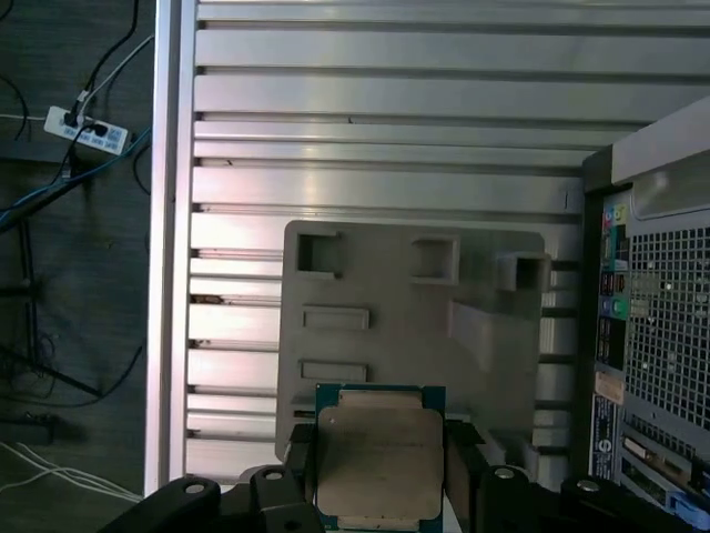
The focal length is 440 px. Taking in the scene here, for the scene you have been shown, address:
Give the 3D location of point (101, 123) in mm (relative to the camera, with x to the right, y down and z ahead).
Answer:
(-698, -414, 1208)

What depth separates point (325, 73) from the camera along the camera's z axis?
0.376 m

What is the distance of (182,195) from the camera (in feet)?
1.253

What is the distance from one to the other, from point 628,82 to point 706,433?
280mm

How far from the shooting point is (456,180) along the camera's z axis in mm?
372

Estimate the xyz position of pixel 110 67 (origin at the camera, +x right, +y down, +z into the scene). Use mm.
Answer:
(-687, -582, 1230)

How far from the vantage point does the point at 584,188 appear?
367 mm

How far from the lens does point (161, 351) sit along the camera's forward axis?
383mm

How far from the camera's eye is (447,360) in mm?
369

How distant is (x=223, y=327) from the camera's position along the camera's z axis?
383 millimetres

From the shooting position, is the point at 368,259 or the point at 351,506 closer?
the point at 351,506

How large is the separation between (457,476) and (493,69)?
0.343 m

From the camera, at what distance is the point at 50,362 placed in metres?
1.252

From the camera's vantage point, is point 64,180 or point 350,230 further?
point 64,180

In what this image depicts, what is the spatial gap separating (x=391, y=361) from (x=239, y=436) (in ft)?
0.493

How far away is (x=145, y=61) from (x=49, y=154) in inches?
14.49

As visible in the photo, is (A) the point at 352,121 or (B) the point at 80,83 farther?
(B) the point at 80,83

